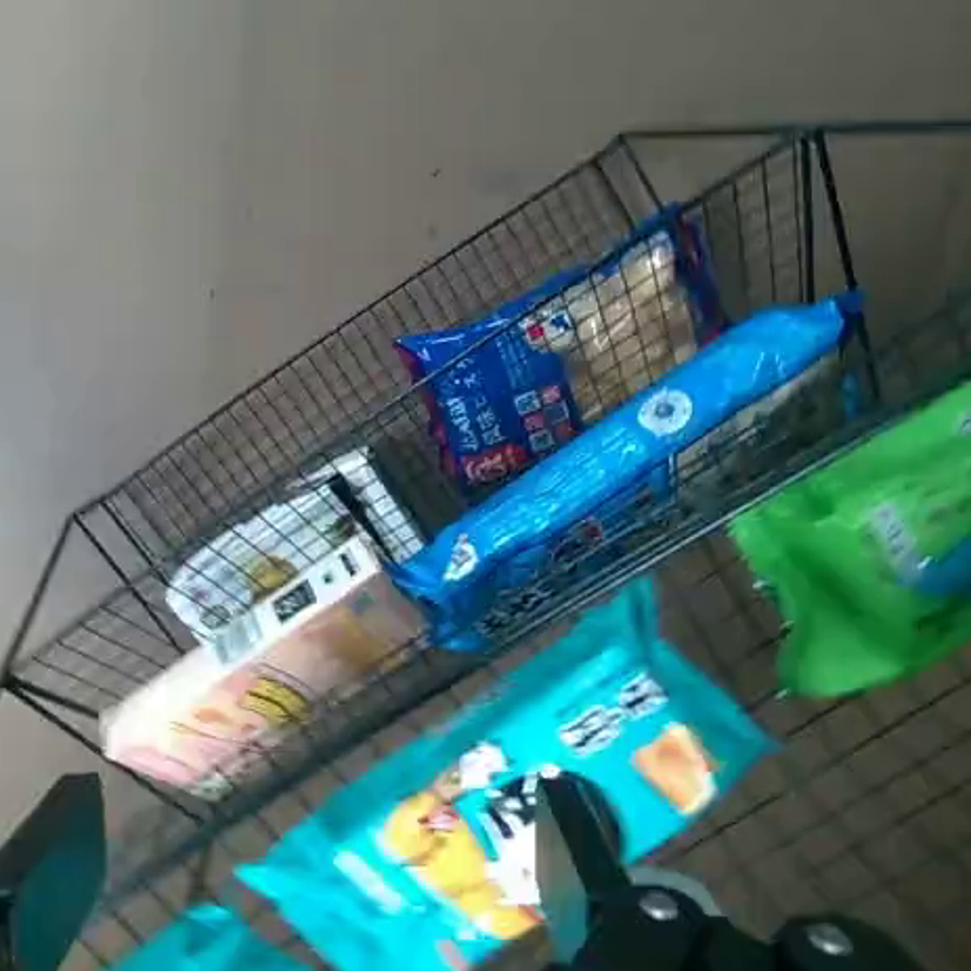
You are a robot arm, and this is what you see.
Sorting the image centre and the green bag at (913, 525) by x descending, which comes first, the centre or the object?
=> the object
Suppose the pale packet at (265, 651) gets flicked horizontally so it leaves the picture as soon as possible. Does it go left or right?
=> left
